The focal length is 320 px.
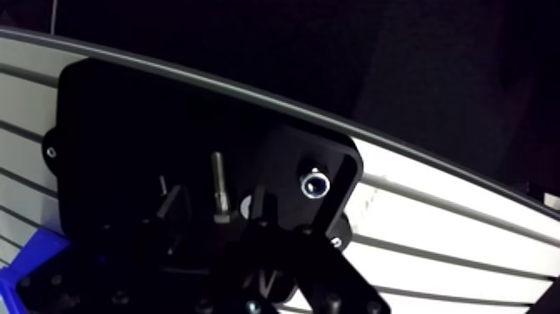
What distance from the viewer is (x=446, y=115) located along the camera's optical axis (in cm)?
114.3

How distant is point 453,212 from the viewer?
0.742 ft

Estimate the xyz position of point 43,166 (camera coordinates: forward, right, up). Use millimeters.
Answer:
(211, -191, -1)

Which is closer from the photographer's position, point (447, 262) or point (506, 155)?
point (447, 262)

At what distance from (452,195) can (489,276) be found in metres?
0.136

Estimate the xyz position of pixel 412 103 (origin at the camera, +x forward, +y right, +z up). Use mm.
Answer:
(1129, 521, 236)

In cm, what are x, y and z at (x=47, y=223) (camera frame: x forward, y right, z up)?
(24.0, -21.6, -5.4)

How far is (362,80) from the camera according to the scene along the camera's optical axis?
1100 mm

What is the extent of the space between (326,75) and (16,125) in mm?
1023

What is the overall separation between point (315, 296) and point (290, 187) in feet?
0.363

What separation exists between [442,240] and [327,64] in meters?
0.938

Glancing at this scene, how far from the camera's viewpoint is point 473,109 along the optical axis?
1.123 meters

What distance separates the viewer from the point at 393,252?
0.243m

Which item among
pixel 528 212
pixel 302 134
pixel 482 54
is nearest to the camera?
pixel 302 134

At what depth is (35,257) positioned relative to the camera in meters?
0.211

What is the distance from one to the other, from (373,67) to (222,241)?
1.012 m

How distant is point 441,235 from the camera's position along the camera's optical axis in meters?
0.236

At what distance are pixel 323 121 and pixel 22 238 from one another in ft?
1.050

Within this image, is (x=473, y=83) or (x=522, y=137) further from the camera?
(x=522, y=137)

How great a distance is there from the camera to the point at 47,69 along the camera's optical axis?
0.176 m

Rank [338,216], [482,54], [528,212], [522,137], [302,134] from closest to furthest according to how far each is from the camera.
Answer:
[302,134] → [338,216] → [528,212] → [482,54] → [522,137]

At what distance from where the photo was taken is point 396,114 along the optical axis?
115.5 cm

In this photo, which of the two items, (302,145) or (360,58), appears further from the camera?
(360,58)
